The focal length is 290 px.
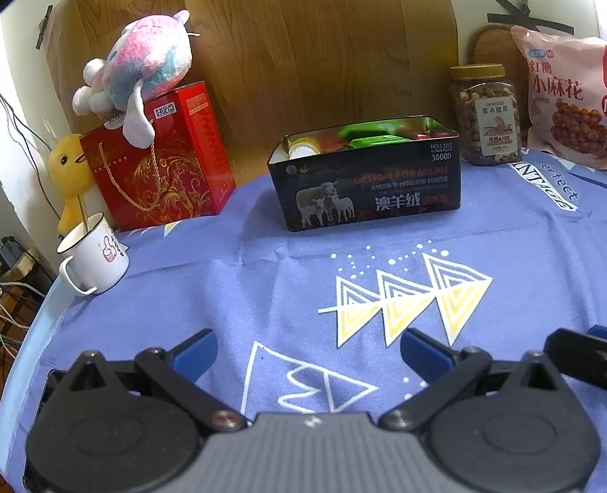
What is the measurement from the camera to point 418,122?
0.359 metres

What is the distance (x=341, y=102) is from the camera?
0.432 meters

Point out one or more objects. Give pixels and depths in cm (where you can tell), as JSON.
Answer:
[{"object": "red gift bag", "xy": [160, 166], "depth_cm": 37.6}, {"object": "white mug", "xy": [94, 255], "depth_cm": 30.9}, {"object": "blue-clothed counter", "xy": [266, 275], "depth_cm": 27.7}, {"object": "pastel plush toy", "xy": [137, 68], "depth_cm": 27.2}, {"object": "yellow duck", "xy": [68, 166]}]

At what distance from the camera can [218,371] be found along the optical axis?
20.0 cm

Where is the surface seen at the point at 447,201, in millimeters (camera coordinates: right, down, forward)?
(158, -51, 291)

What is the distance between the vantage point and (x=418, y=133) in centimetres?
36.8

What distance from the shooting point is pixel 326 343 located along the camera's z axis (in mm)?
204

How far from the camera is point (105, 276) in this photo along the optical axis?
0.327 m

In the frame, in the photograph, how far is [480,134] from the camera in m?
0.346

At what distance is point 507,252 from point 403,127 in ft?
0.762

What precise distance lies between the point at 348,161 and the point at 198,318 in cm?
20.7

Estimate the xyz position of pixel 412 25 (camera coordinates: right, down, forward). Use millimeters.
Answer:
(162, -345, 330)

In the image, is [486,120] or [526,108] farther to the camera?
[526,108]

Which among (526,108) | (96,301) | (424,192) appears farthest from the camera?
(526,108)

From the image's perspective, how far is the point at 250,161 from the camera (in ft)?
1.644

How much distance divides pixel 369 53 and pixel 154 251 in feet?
1.420

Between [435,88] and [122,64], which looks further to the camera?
[435,88]

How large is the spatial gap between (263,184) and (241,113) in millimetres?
133
